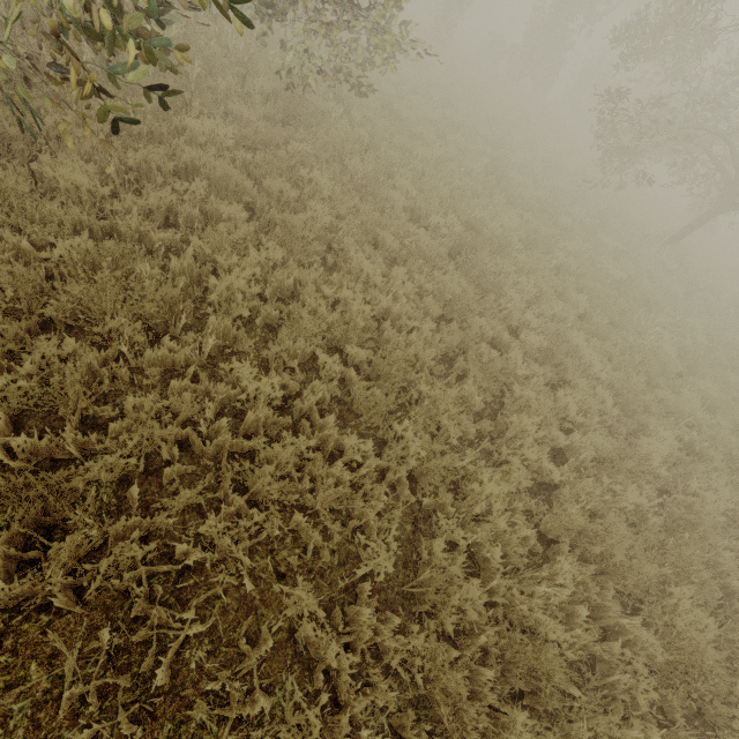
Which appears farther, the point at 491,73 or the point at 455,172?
the point at 491,73

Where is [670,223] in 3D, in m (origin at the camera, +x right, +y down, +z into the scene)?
(14.67, -7.12, 18.02)

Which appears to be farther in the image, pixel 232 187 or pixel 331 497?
pixel 232 187

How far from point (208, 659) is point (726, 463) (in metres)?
8.63

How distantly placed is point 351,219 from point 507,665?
606cm

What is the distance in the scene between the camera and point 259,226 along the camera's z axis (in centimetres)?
576

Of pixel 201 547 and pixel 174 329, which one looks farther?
pixel 174 329

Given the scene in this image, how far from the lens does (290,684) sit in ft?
8.24

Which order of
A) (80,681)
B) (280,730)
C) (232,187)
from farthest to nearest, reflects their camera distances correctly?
(232,187), (280,730), (80,681)

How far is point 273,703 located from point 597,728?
2828mm

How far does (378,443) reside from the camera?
4.33 m

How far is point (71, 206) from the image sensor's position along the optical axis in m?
4.16

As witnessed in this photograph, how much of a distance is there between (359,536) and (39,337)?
3377 mm

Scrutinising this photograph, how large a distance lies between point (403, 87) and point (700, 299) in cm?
1290

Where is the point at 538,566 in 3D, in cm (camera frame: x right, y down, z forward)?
(194, 226, 424)

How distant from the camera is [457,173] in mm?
10672

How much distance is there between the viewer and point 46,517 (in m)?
2.65

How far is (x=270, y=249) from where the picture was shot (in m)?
4.89

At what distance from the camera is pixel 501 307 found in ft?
21.8

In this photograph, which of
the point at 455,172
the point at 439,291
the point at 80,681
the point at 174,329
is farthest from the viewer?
the point at 455,172

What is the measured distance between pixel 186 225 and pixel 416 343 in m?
3.57

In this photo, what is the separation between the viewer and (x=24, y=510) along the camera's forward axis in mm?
2598

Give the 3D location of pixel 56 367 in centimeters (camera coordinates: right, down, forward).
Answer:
(-256, -1, 302)
